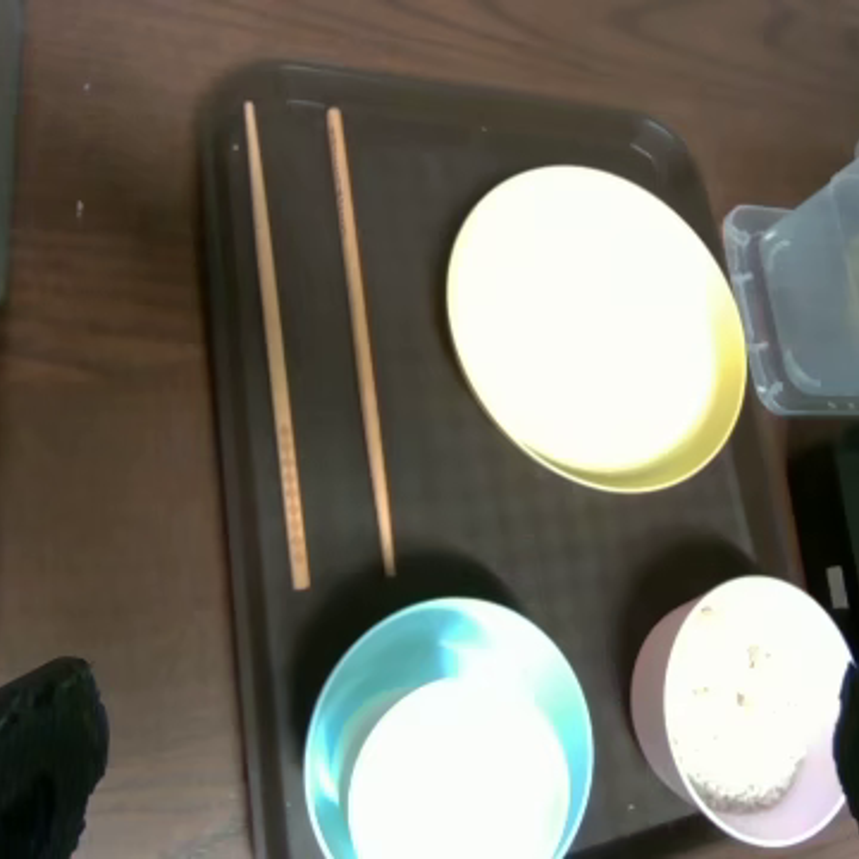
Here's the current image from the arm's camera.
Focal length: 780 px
(1) One statement says the yellow plate located at (592, 318) is right of the image centre; another says it is left. Which should be accepted, the second or the first?
Solution: The first.
(2) Of the right or left border of the picture, which does the yellow plate located at (592, 318) sit away from?
Solution: Left.
